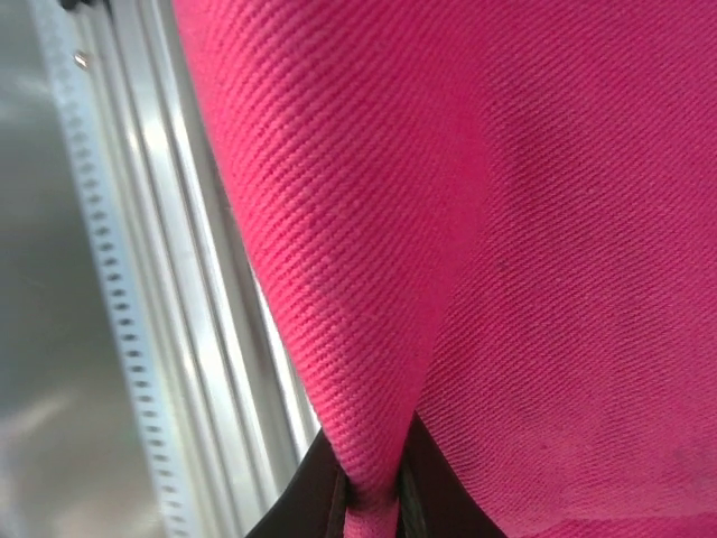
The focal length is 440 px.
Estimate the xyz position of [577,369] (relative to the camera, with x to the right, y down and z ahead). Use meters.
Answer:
(0.052, 0.024, 0.106)

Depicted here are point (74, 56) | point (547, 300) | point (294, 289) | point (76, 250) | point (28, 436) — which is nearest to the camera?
point (294, 289)

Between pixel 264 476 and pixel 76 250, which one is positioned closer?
pixel 264 476

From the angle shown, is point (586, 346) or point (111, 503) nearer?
point (586, 346)

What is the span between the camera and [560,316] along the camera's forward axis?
0.341 ft

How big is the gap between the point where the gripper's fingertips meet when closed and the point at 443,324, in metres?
0.028

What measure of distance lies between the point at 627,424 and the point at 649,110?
0.078 metres

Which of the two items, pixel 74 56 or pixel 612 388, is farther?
pixel 74 56

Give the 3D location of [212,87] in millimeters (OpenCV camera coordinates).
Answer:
(-23, -28, 68)

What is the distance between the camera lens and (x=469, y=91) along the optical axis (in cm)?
8.7

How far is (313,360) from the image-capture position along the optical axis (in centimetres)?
7.2

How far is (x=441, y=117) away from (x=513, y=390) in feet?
0.213

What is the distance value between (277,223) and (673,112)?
0.325ft

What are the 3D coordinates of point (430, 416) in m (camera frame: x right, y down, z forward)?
(0.015, 0.033, 0.100)

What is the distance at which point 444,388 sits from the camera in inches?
3.91

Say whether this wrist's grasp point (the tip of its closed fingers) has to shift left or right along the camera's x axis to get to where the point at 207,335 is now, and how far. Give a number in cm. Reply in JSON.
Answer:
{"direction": "left", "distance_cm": 9.1}

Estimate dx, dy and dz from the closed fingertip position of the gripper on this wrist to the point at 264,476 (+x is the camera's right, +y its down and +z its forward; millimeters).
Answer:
(-56, 78, 145)

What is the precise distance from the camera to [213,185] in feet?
0.758

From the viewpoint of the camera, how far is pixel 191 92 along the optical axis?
23.0 cm

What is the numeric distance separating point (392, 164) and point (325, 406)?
0.135ft

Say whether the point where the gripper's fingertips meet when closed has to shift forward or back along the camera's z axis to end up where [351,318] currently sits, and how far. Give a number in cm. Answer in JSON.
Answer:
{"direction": "back", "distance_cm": 2.4}

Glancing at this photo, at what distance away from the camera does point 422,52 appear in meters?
0.073

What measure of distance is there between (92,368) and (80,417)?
0.060m

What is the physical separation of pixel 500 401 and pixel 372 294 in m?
0.051

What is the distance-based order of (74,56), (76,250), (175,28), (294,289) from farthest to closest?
(76,250), (74,56), (175,28), (294,289)

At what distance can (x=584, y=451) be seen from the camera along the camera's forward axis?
0.111 meters

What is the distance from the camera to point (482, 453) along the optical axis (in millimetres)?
106
